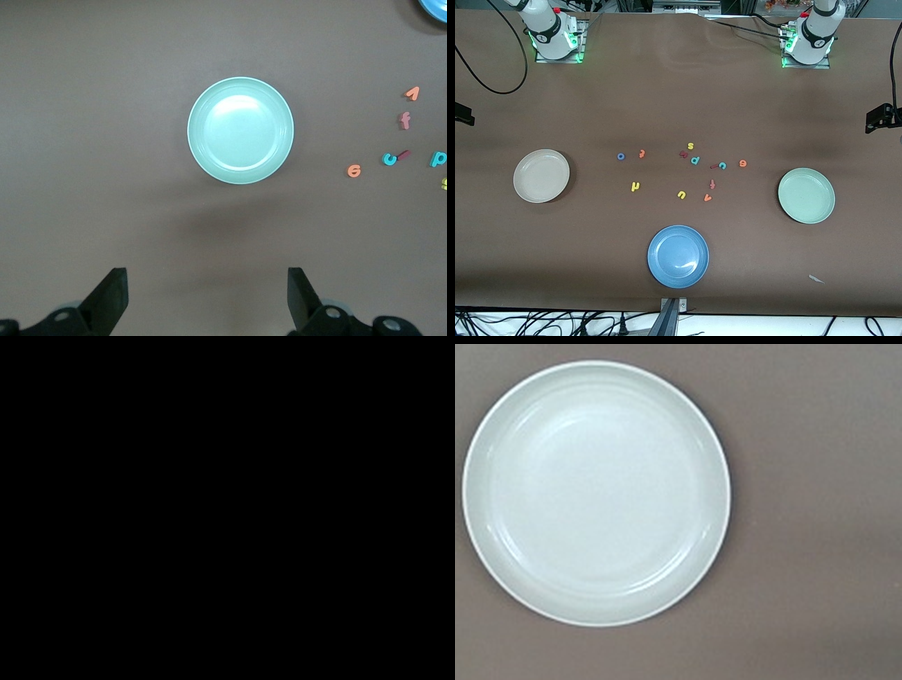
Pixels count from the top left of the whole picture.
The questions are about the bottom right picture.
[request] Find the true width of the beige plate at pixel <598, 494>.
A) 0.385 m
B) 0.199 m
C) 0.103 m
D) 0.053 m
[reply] B
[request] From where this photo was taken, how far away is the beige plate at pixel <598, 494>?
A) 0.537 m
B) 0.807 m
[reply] A
